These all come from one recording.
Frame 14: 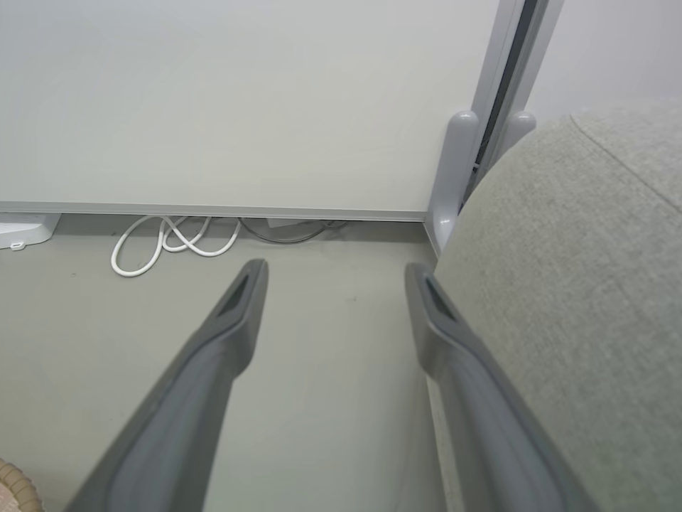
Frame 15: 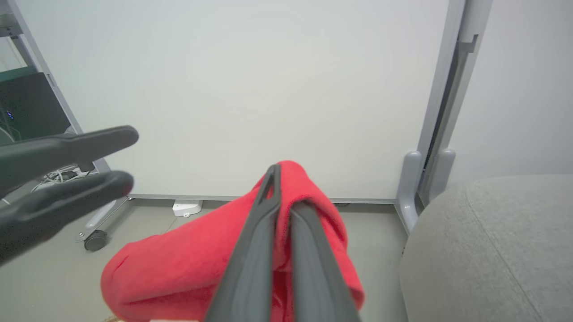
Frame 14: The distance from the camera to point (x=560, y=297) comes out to 0.144 m.
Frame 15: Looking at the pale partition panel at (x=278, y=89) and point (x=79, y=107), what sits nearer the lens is the pale partition panel at (x=278, y=89).
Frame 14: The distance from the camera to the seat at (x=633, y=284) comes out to 0.119 m.
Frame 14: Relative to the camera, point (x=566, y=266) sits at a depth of 0.146 m.
